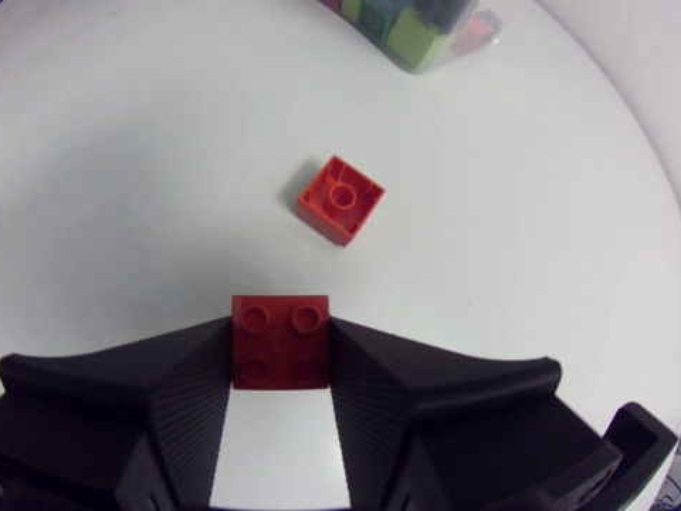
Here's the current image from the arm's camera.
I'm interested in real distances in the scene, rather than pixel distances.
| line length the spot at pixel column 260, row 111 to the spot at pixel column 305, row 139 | 35 mm |
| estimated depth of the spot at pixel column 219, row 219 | 160 mm |
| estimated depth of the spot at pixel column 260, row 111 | 180 mm |
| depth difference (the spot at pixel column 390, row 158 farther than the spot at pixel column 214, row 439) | 111 mm |
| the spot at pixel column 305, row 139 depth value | 181 mm |
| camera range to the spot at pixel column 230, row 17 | 196 mm |
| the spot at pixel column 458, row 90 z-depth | 219 mm |
